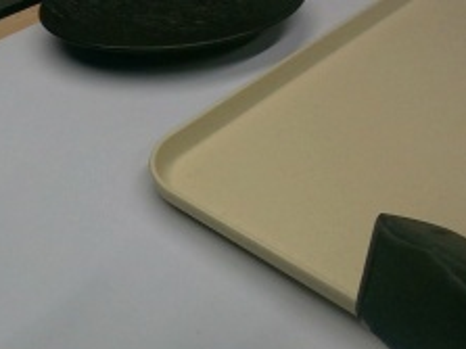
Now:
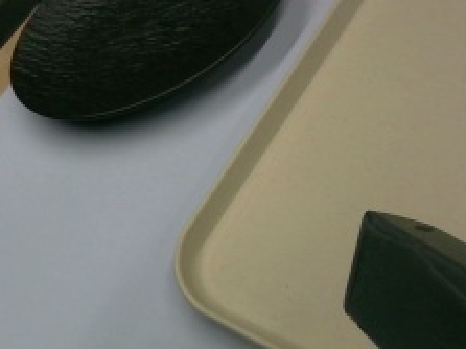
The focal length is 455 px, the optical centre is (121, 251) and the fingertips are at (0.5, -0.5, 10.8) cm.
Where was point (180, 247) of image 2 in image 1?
[161, 146]
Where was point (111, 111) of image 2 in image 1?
[126, 47]
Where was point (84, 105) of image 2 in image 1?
[101, 34]
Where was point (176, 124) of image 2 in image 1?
[178, 81]
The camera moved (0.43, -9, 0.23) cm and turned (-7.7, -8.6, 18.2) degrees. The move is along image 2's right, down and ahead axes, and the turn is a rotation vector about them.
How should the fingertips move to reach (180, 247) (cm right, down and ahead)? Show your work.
Same point in image 1: (161, 146)
Lens distortion: small
With the camera's turn undone = (161, 146) rotated by (7.7, 8.6, -18.2) degrees = (186, 58)
Parallax in y = 58 - 247 = -189 px
Pixels from centre = 58 - 251 = -193 px
Depth = (focal length * move down - pixels from centre * move ahead) / parallax = (455 * (-9) - (-193) * 0.23) / (-189) = (-4095 - (-44.39)) / (-189) = -4050.61 / (-189) = 21.4 cm
Right of the camera = (x - centre x) * depth / focal length = (180 - 121) * 21.4 / 455 = 2.8 cm
Down from the camera = (y - centre y) * depth / focal length = (247 - 251) * 21.4 / 455 = -0.2 cm
From the fingertips = (right, down, depth) - fingertips = (2.8, -0.2, 21.4) - (0.5, -0.5, 10.8) = (2.3, 0.3, 10.6) cm
Between the fingers? no
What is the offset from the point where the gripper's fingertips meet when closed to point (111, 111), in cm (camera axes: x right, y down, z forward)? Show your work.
Same point in image 1: (126, 47)
Lens distortion: small
With the camera's turn undone = (126, 47) rotated by (7.7, 8.6, -18.2) degrees = (117, -33)
Parallax in y = -33 - 111 = -144 px
Pixels from centre = -33 - 251 = -284 px
Depth = (focal length * move down - pixels from centre * move ahead) / parallax = (455 * (-9) - (-284) * 0.23) / (-144) = (-4095 - (-65.32)) / (-144) = -4029.68 / (-144) = 28.0 cm
Right of the camera = (x - centre x) * depth / focal length = (111 - 121) * 28.0 / 455 = -0.6 cm
Down from the camera = (y - centre y) * depth / focal length = (111 - 251) * 28.0 / 455 = -8.6 cm
From the fingertips = (right, down, depth) - fingertips = (-0.6, -8.6, 28.0) - (0.5, -0.5, 10.8) = (-1.1, -8.1, 17.2) cm
Between the fingers? no
